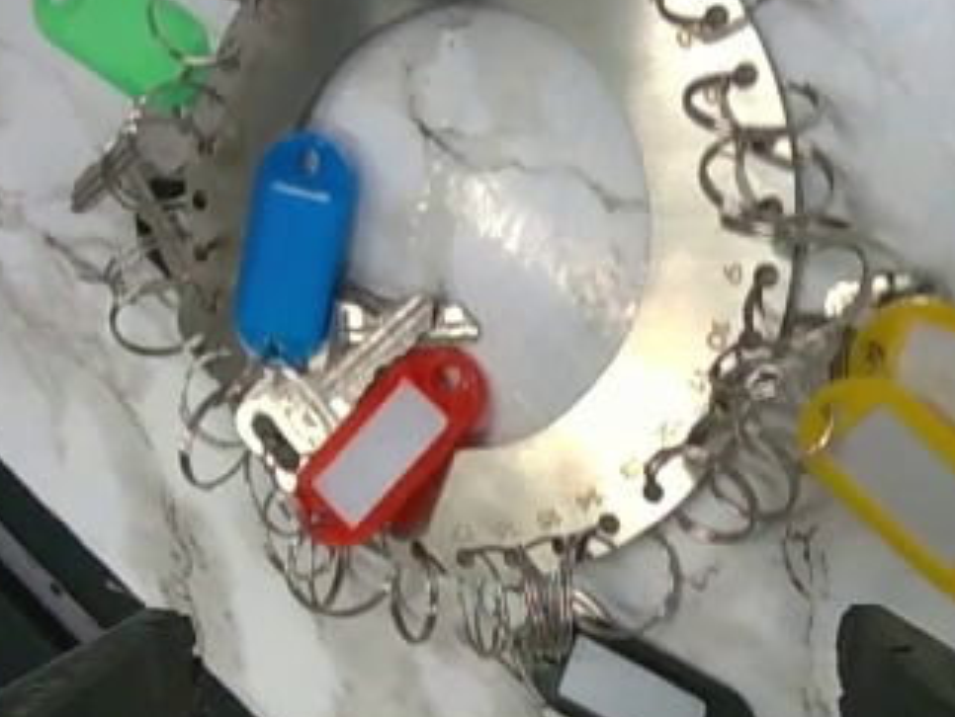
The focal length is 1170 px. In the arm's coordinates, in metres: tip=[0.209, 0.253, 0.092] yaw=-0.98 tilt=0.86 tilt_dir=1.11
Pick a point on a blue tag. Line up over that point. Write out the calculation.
Blue tag: at (295, 223)
Going straight down, the gripper lands at: (735, 525)
Error right in the picture ≈ -0.092 m
Error up in the picture ≈ 0.058 m
Picture right, in the arm's axes = (cos(yaw), sin(yaw)) = (cos(-0.98), sin(-0.98)) = (0.557, -0.830)
Picture up, in the arm's axes = (-sin(yaw), cos(yaw)) = (0.830, 0.557)
Move = error right × picture right + error up × picture up = -0.092 × (0.557, -0.830) + 0.058 × (0.830, 0.557) = (-0.003, 0.109) m
New position = tip + move = (0.209, 0.253) + (-0.003, 0.109) = (0.206, 0.362) m
Distance to move = √((-0.003)² + 0.109²) = 0.109 m
Already lined up (within 0.02 m)? 0.109 ≥ 0.02, so no
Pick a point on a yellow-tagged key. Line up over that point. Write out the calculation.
Yellow-tagged key: at (894, 460)
Going straight down, the gripper lands at: (735, 525)
Error right in the picture ≈ 0.032 m
Error up in the picture ≈ 0.015 m
Picture right, in the arm's axes = (cos(yaw), sin(yaw)) = (cos(-0.98), sin(-0.98)) = (0.557, -0.830)
Picture up, in the arm's axes = (-sin(yaw), cos(yaw)) = (0.830, 0.557)
Move = error right × picture right + error up × picture up = 0.032 × (0.557, -0.830) + 0.015 × (0.830, 0.557) = (0.030, -0.018) m
New position = tip + move = (0.209, 0.253) + (0.030, -0.018) = (0.239, 0.235) m
Distance to move = √(0.030² + (-0.018)²) = 0.035 m
Already lined up (within 0.02 m)? 0.035 ≥ 0.02, so no
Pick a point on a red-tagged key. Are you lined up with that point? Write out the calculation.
Red-tagged key: at (419, 413)
Going straight down, the gripper lands at: (735, 525)
Error right in the picture ≈ -0.066 m
Error up in the picture ≈ 0.019 m
Picture right, in the arm's axes = (cos(yaw), sin(yaw)) = (cos(-0.98), sin(-0.98)) = (0.557, -0.830)
Picture up, in the arm's axes = (-sin(yaw), cos(yaw)) = (0.830, 0.557)
Move = error right × picture right + error up × picture up = -0.066 × (0.557, -0.830) + 0.019 × (0.830, 0.557) = (-0.021, 0.065) m
New position = tip + move = (0.209, 0.253) + (-0.021, 0.065) = (0.188, 0.318) m
Distance to move = √((-0.021)² + 0.065²) = 0.068 m
Lined up (within 0.02 m)? 0.068 ≥ 0.02, so no
